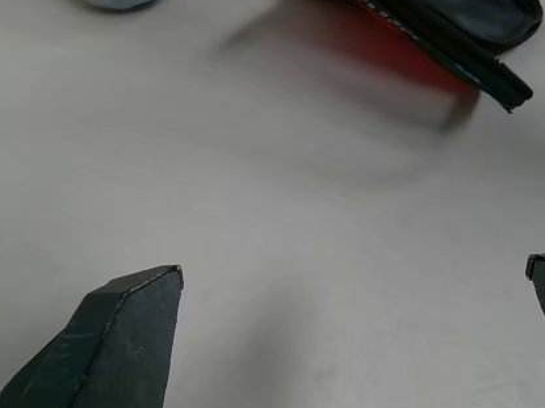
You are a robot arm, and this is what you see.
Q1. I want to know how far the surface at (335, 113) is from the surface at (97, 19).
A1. 13.0 cm.

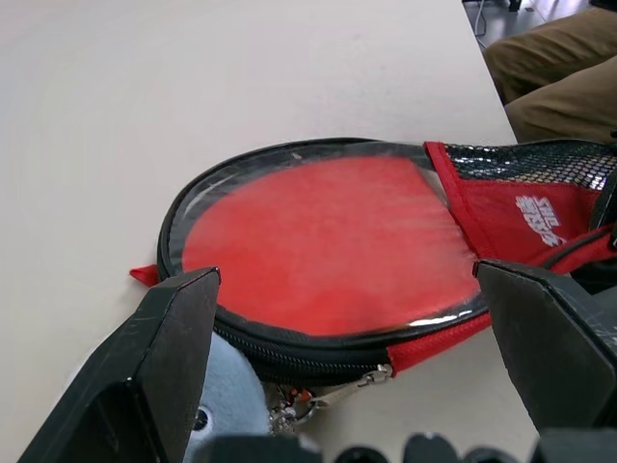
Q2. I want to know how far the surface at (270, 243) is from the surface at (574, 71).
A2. 89.0 cm.

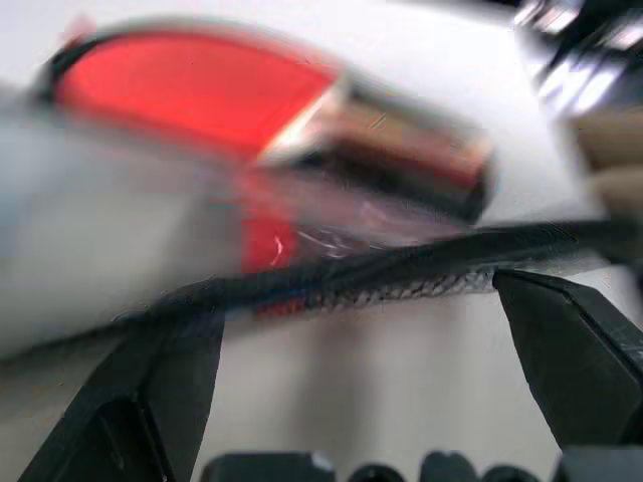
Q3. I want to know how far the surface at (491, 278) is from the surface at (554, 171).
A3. 20.1 cm.

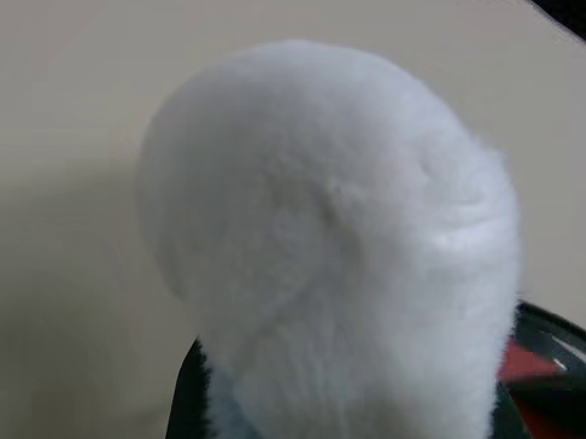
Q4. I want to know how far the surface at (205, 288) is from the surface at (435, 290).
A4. 4.7 cm.

